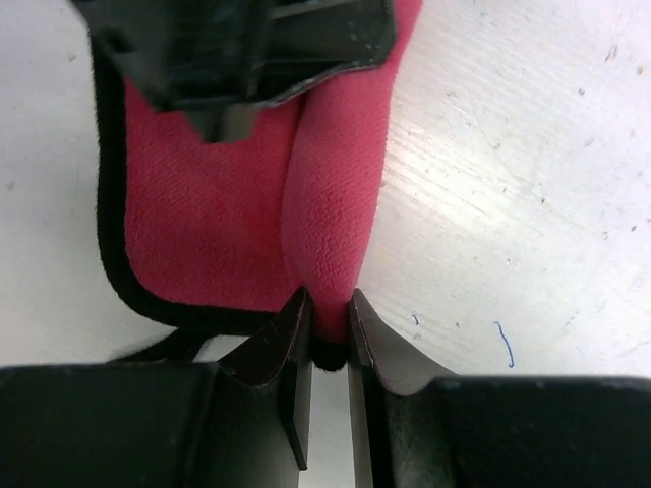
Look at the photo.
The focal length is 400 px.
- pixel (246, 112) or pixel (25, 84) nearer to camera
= pixel (246, 112)
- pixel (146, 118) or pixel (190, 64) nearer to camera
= pixel (190, 64)
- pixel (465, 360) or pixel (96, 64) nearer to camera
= pixel (96, 64)
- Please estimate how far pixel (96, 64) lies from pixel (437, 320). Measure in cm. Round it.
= 18
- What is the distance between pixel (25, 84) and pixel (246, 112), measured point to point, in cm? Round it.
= 14
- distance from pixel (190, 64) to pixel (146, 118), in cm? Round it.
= 10
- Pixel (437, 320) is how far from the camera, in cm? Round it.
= 18
